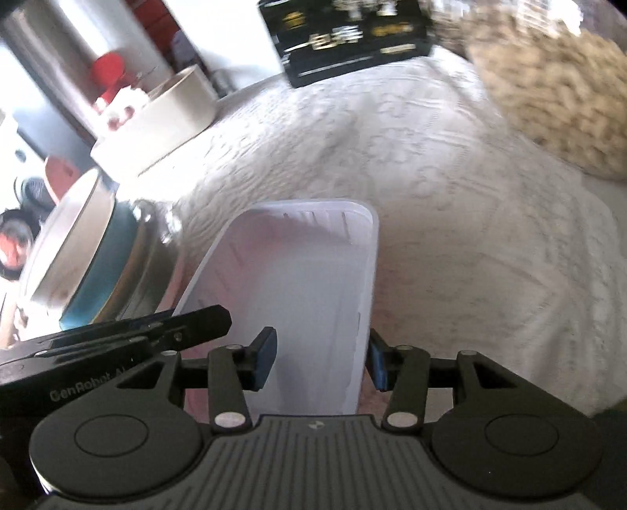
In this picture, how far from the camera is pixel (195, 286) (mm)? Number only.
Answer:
160
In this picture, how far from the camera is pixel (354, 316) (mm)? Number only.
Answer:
159
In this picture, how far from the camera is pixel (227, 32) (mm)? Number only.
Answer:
1128
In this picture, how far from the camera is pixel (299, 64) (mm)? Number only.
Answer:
374
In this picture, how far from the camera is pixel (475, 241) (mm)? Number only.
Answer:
192
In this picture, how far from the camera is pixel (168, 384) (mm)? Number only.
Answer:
66
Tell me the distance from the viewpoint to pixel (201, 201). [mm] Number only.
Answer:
331
